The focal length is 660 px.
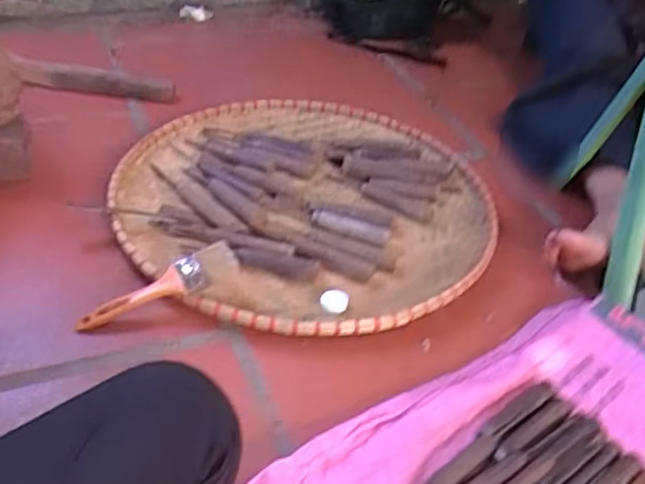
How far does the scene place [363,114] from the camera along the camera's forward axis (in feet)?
3.599

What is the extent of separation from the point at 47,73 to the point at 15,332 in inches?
20.69

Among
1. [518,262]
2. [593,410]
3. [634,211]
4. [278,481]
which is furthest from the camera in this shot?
[518,262]

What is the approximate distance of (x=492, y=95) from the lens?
1.325 m

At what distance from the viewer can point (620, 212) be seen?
2.658ft

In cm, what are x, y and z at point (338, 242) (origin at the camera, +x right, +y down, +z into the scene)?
(2.0, 0.1, 83.6)

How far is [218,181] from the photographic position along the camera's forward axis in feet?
2.995

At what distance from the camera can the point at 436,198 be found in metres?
0.956

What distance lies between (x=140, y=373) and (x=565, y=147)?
2.414ft

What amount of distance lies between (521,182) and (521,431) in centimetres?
49.2

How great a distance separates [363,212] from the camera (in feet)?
2.890

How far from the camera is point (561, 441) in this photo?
634 mm

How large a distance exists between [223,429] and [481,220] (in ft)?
1.821

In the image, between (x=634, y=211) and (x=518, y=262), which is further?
(x=518, y=262)

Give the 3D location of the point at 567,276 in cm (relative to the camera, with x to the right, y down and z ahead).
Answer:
(31.7, 4.5, 84.9)

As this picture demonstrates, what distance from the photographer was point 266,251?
797 millimetres

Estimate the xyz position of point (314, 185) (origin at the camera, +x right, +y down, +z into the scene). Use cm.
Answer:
(-1.1, -8.1, 95.2)

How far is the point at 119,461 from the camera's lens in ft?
1.442

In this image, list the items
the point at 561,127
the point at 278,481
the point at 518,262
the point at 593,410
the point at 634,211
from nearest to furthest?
the point at 278,481 → the point at 593,410 → the point at 634,211 → the point at 518,262 → the point at 561,127

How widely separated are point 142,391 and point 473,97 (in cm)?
103.5

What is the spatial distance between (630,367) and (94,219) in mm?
654

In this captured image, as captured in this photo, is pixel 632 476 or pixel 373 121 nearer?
pixel 632 476

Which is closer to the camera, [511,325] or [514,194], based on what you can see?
[511,325]
